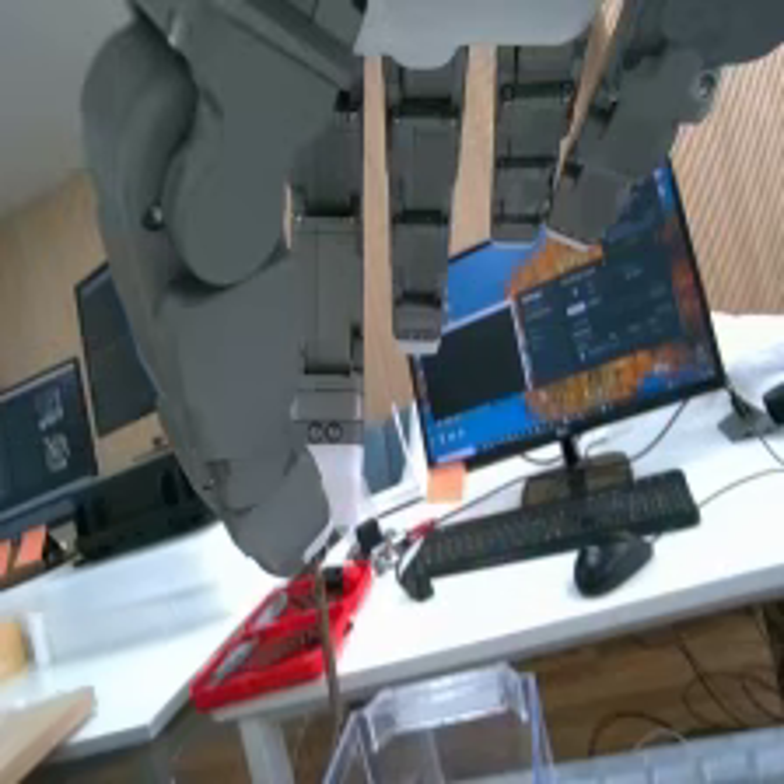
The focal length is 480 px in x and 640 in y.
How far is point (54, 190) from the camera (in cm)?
294.2
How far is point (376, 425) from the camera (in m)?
2.53
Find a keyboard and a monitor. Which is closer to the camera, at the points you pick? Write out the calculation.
Keyboard: at (663, 502), depth ~ 67.7 cm
Monitor: at (551, 337), depth ~ 90.8 cm
Depths: 67.7 < 90.8
Closer to the camera: keyboard
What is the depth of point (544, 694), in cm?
167.9
